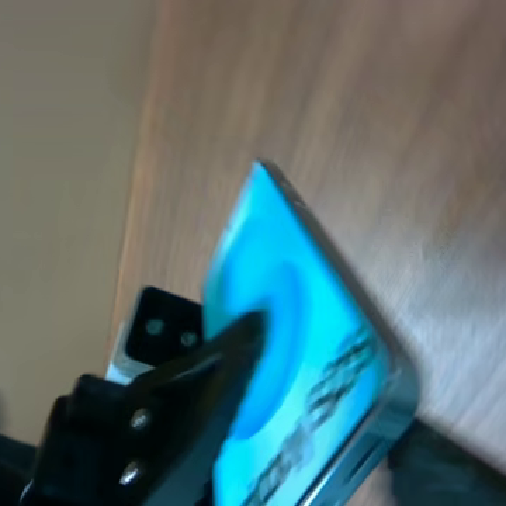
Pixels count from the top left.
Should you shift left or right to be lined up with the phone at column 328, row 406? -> Right.
